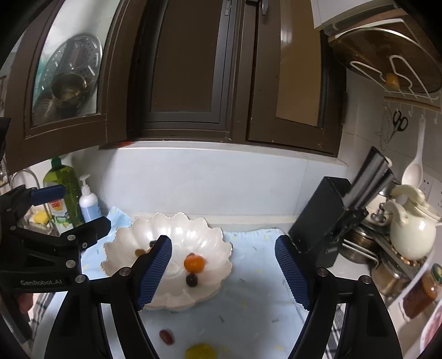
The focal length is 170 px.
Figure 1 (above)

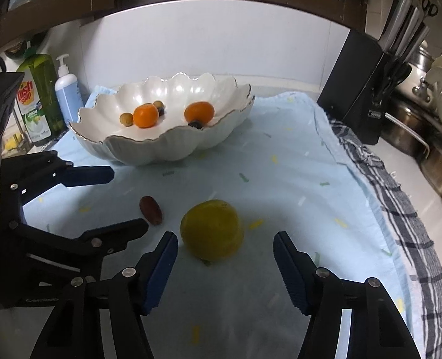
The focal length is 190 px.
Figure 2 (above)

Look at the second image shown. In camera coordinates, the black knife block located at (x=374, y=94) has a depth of 243 millimeters.
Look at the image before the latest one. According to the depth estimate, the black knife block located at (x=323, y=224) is 340 millimeters from the camera.
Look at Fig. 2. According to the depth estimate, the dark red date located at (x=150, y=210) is 172 millimeters from the camera.
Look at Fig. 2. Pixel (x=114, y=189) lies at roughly 204 millimeters from the camera.
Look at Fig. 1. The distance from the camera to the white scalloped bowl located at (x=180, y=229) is 440 millimeters.
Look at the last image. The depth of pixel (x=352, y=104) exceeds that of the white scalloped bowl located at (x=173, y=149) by 95 millimeters.
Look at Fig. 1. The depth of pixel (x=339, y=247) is 353 millimeters.
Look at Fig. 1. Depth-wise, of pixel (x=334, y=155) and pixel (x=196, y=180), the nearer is pixel (x=196, y=180).
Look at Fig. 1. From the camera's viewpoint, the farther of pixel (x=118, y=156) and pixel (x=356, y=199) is pixel (x=118, y=156).
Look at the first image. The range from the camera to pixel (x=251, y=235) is 482 millimeters.
